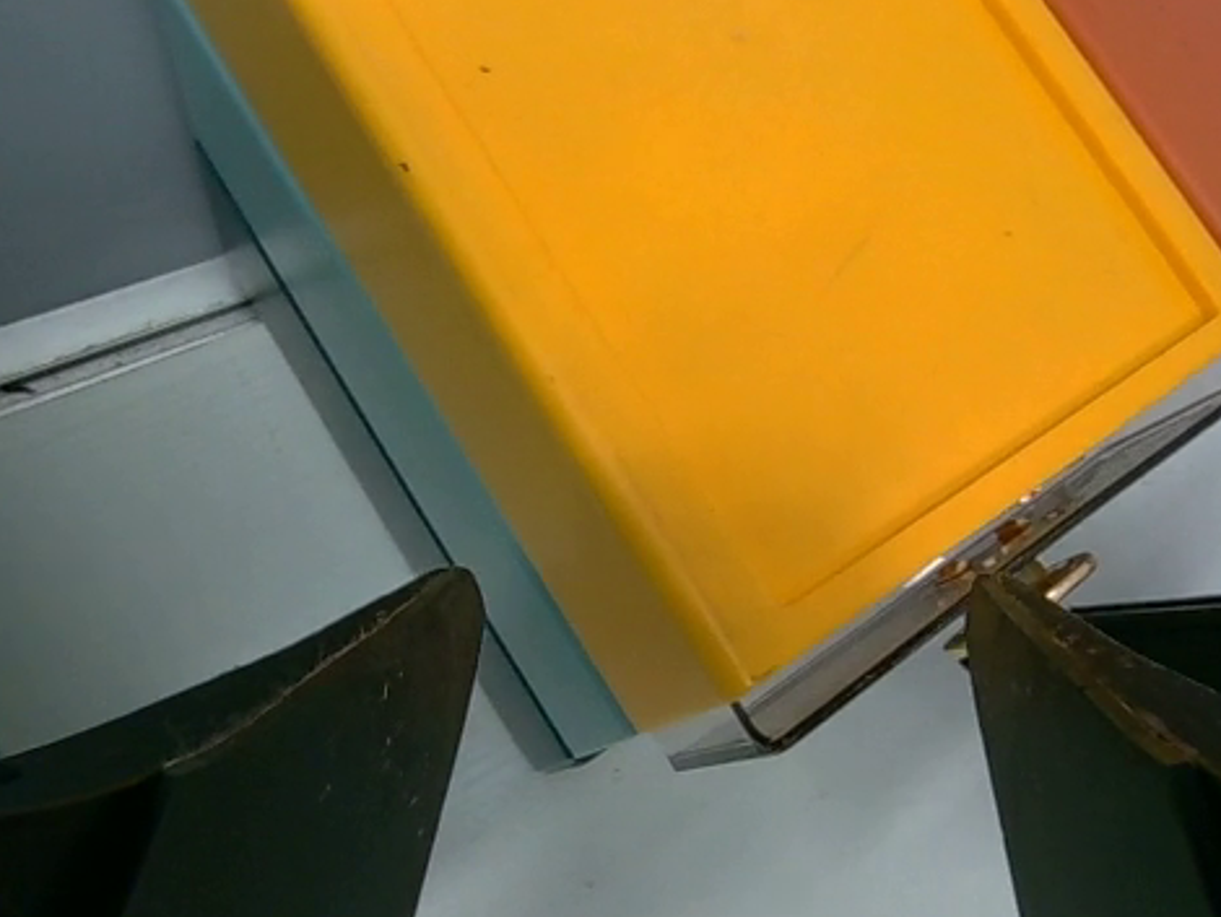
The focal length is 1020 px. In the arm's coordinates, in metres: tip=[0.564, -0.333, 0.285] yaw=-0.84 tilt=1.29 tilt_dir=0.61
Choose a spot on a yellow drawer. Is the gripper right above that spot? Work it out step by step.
Yellow drawer: at (762, 237)
Spot straight below the gripper: (671, 625)
Gap right in the picture ≈ 0.014 m
Gap up in the picture ≈ 0.079 m
Picture right, in the arm's axes = (cos(yaw), sin(yaw)) = (cos(-0.84), sin(-0.84)) = (0.667, -0.745)
Picture up, in the arm's axes = (-sin(yaw), cos(yaw)) = (0.745, 0.667)
Move = gap right * picture right + gap up * picture up = 0.014 * (0.667, -0.745) + 0.079 * (0.745, 0.667) = (0.068, 0.042) m
Target = tip + move = (0.564, -0.333) + (0.068, 0.042) = (0.632, -0.291) m
Distance to move = sqrt(0.068^2 + 0.042^2) = 0.080 m
Lined up (within 0.02 m)? 0.080 >= 0.02, so no
